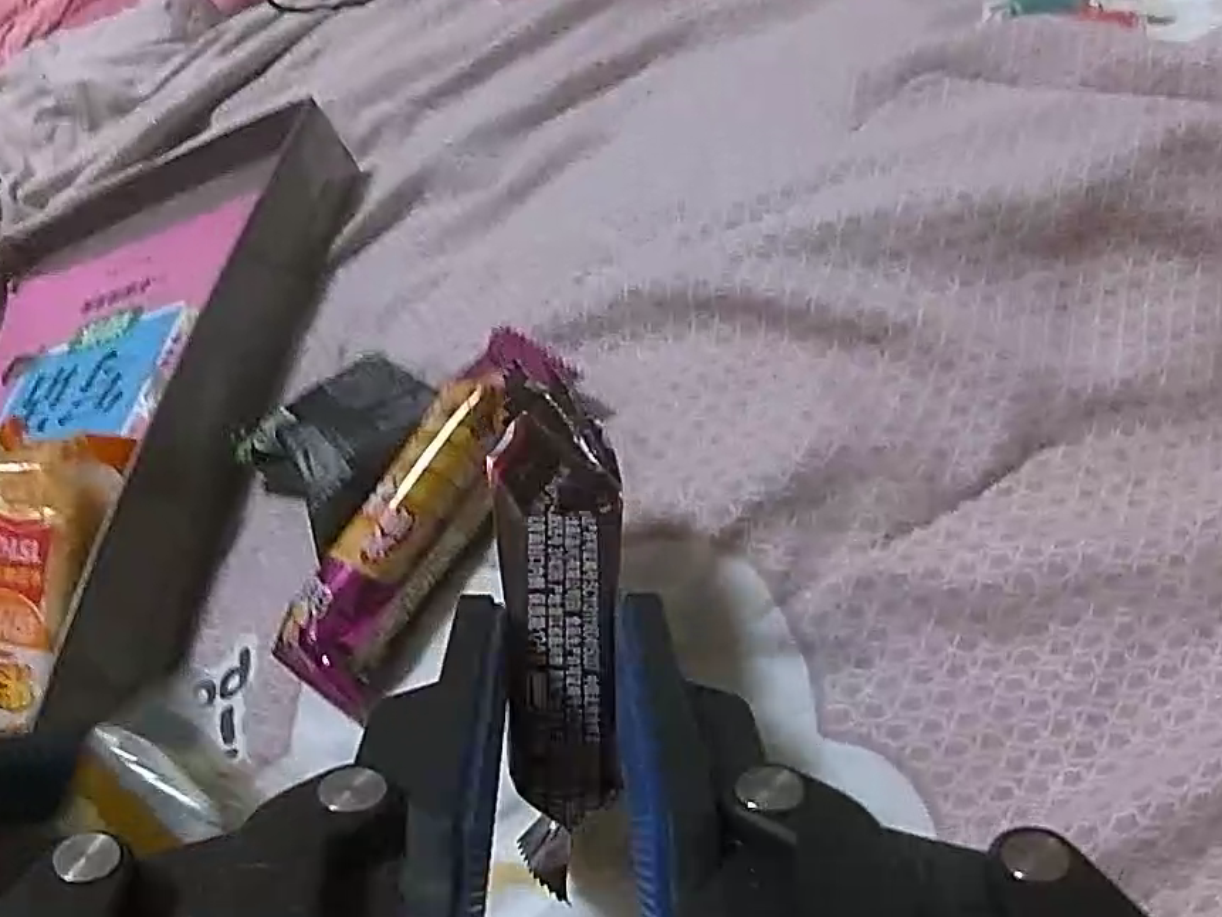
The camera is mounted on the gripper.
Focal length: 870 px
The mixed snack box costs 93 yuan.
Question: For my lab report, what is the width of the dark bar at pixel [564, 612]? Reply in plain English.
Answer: The dark bar at pixel [564, 612] is roughly 1.7 cm across.

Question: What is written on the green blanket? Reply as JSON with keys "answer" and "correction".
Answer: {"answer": null, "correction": "The blanket is pale pink, not green."}

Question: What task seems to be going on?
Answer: Picking up packaged snacks

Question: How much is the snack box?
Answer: 93 yuan

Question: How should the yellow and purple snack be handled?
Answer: Grip it gently around the middle so the contents aren't crushed.

